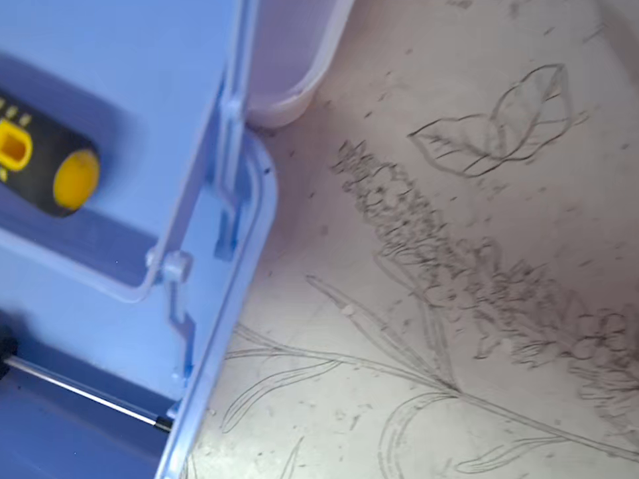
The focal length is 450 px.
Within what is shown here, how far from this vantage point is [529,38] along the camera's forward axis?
8.93 inches

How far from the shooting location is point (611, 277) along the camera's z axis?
0.713 feet

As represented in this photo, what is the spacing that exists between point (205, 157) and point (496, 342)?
0.504 ft

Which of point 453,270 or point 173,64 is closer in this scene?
point 173,64

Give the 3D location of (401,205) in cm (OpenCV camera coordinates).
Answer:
(3.5, -1.3, 22.1)

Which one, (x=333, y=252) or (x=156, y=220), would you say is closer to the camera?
(x=156, y=220)

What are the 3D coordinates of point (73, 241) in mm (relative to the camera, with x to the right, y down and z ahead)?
(-79, 0, 132)

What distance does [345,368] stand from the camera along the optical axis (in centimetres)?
21.4

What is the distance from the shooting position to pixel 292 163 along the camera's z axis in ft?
0.731

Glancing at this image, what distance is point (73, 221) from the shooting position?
138mm

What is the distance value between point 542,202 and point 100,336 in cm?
21.8

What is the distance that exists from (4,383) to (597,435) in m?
0.283

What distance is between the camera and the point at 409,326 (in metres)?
0.215

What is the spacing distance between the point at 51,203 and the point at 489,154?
0.183 meters

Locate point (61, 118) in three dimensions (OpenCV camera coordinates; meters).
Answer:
(-0.090, -0.040, 0.146)

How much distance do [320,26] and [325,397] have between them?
0.481 ft

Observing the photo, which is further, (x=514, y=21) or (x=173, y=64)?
(x=514, y=21)

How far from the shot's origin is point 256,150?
15.0 centimetres

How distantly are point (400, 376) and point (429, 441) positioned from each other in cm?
3.0

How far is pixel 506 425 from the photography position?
21.2cm

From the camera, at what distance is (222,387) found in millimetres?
213
